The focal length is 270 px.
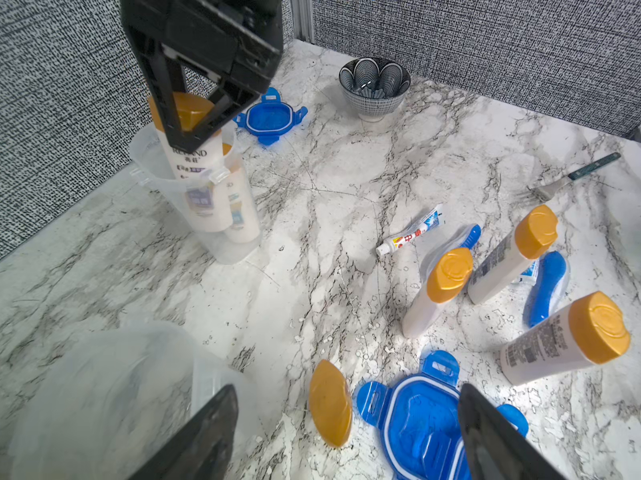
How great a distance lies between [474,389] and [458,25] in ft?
2.103

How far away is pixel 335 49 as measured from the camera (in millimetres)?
656

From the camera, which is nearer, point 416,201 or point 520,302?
point 520,302

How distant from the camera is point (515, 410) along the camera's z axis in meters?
0.220

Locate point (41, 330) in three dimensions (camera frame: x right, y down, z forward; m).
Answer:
(-0.275, 0.084, 0.288)

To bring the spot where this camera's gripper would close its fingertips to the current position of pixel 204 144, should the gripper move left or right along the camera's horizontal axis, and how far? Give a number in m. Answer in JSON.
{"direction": "left", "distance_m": 0.085}

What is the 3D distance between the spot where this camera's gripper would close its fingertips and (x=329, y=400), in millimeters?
57

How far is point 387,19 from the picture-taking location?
21.95 inches

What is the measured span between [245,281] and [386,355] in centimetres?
16.8

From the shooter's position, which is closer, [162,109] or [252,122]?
[162,109]

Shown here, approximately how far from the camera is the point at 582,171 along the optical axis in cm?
36.7

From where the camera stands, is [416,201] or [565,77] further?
[565,77]

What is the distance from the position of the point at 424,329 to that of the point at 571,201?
31.1cm

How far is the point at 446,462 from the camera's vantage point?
8.16 inches

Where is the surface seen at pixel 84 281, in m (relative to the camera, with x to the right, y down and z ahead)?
(-0.256, 0.043, 0.314)

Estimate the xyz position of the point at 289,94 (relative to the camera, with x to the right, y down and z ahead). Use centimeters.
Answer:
(-5.4, -24.5, 49.4)

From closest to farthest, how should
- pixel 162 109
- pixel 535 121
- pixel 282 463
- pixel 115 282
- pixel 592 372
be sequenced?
pixel 162 109 → pixel 282 463 → pixel 592 372 → pixel 115 282 → pixel 535 121

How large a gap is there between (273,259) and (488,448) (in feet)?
0.903

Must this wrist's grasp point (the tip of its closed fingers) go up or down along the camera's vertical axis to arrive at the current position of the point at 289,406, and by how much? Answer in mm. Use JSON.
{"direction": "down", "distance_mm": 89}

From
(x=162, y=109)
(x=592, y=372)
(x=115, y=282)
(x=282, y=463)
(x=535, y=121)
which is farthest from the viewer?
(x=535, y=121)

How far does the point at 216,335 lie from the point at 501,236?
1.156ft

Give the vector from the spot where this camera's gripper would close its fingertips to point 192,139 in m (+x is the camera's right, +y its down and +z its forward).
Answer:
(-0.088, -0.111, 0.084)

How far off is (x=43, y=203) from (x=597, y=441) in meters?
0.654

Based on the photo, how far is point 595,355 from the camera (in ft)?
0.514

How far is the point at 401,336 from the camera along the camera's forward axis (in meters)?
0.269

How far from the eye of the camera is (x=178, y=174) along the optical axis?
0.212 meters

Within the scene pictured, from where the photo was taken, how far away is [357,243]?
328 mm
